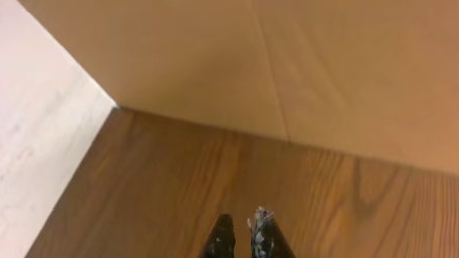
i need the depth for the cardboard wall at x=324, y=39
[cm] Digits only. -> 36.2
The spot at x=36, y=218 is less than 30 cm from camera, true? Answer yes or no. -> No.
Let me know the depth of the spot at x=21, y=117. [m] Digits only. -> 0.584
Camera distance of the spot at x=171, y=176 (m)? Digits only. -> 0.631
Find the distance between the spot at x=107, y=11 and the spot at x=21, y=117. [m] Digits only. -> 0.266
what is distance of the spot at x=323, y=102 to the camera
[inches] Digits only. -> 18.2
